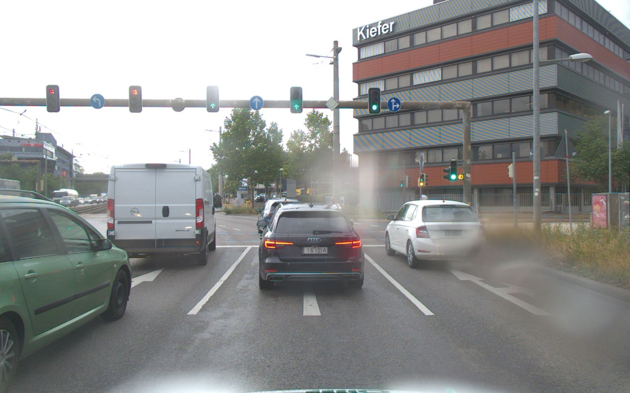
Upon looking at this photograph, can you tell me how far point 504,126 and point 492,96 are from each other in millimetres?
3013

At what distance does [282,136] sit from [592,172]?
2841cm

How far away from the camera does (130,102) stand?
2153 cm

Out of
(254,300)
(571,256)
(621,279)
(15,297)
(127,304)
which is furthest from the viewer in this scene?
(571,256)

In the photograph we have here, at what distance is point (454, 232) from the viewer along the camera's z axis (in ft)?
36.5

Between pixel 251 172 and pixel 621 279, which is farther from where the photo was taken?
pixel 251 172

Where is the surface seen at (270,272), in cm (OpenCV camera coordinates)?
(-75, 114, 801)

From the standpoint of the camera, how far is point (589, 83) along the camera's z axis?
170 ft

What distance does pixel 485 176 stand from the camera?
50.0 meters

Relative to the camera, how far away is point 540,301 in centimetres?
790

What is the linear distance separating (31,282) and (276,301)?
13.4ft

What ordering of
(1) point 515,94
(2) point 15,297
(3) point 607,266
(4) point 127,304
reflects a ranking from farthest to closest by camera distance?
1. (1) point 515,94
2. (3) point 607,266
3. (4) point 127,304
4. (2) point 15,297

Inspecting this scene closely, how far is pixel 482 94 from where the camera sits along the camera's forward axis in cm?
5040

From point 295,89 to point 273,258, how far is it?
15.0 metres

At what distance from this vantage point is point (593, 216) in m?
15.1

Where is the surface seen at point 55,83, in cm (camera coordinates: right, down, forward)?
(-1050, -416, 2103)

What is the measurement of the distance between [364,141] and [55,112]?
4210cm

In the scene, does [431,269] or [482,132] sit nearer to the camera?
[431,269]

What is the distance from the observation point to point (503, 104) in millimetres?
54851

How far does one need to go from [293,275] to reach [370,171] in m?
52.0

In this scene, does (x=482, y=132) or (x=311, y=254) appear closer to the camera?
(x=311, y=254)

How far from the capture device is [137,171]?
11174 mm

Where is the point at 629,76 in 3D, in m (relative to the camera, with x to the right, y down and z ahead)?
(36.31, -13.14, 62.18)
